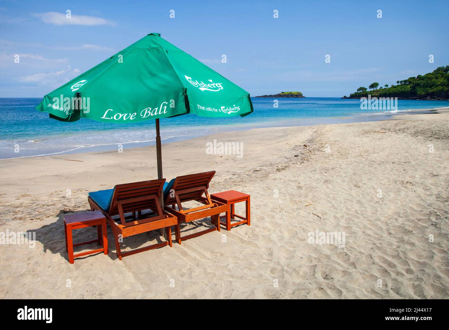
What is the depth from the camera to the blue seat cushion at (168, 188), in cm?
466.8
